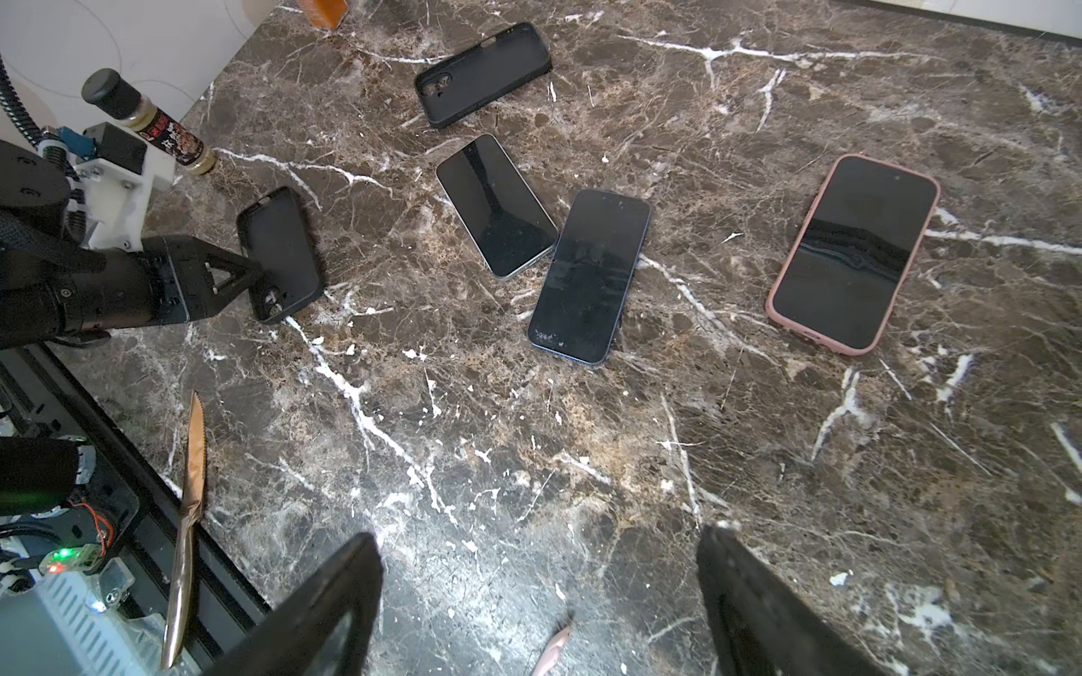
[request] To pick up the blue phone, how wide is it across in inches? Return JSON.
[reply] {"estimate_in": 2.8}
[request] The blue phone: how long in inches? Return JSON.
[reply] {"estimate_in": 5.7}
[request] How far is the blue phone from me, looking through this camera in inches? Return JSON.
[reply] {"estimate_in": 12.7}
